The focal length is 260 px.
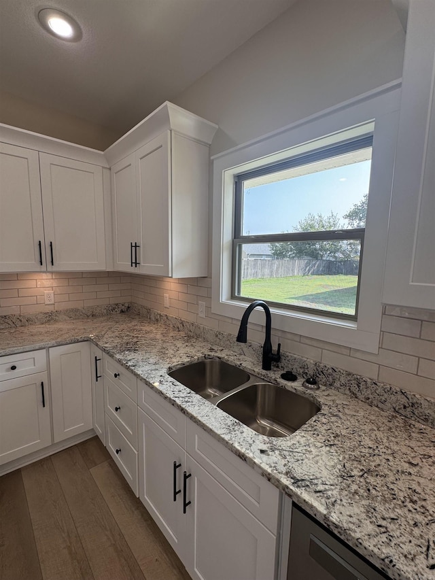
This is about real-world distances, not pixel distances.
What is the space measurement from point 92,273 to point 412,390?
2.68 m

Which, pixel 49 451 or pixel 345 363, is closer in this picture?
pixel 345 363

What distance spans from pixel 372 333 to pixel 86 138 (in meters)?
2.86

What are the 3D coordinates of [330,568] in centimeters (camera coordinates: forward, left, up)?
(67, -29, -71)

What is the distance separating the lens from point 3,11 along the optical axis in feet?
4.48

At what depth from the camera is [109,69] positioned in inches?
70.7

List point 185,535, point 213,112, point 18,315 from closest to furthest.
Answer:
point 185,535 < point 213,112 < point 18,315

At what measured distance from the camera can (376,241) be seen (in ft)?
3.67

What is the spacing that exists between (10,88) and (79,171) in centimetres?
71

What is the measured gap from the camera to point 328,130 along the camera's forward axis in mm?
1237

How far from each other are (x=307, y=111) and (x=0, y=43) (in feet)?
6.12

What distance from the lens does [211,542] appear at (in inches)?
41.9

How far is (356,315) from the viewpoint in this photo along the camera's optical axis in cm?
129

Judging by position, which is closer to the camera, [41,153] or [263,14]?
[263,14]

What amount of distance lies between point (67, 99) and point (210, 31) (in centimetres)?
136

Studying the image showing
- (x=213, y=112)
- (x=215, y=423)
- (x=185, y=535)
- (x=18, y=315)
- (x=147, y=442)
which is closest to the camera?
(x=215, y=423)

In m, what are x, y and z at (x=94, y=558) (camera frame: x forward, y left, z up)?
(1.35, 0.63, -1.39)

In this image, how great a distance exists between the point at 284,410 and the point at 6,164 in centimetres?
247

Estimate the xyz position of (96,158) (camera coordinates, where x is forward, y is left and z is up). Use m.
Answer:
(2.28, 1.05, 1.15)

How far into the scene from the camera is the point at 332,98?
4.04 feet

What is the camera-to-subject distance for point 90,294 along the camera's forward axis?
266 centimetres

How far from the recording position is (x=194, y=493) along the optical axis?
1.13 meters

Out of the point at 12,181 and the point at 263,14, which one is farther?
the point at 12,181
